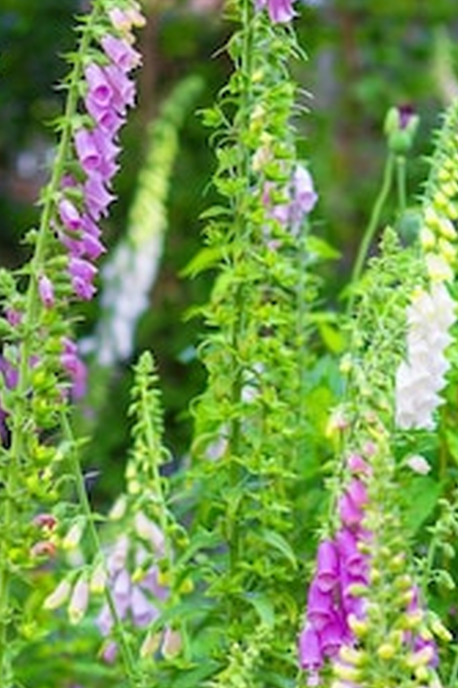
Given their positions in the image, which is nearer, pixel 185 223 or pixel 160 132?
pixel 160 132

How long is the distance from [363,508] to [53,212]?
0.62 meters

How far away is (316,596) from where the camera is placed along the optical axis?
3.02 m

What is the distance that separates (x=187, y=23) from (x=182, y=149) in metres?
0.64

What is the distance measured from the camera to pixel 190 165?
1231 centimetres

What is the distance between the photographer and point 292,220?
13.3 ft

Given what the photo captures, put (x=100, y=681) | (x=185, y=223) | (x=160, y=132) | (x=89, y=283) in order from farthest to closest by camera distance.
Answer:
(x=185, y=223), (x=160, y=132), (x=100, y=681), (x=89, y=283)

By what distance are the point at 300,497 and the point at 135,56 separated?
1198 mm

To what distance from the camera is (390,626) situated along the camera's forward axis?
2563mm

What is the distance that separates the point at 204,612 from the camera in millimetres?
3442

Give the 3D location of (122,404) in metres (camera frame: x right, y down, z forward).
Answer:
(-0.48, 0.27, 10.65)

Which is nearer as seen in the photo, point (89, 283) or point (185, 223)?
point (89, 283)

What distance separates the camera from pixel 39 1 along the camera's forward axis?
11549mm

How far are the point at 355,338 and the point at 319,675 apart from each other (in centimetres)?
45

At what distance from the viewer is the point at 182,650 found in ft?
11.2

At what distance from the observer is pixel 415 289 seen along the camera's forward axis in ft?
10.9

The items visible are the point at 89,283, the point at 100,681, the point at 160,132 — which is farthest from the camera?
the point at 160,132

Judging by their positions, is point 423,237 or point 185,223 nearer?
point 423,237

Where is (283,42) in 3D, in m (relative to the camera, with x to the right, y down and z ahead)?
(0.08, -0.44, 3.53)

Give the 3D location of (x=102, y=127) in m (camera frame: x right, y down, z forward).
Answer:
(-0.17, -0.28, 3.18)

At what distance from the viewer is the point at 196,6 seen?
1298 centimetres

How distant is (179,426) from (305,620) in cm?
674

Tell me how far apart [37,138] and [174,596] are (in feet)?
28.7
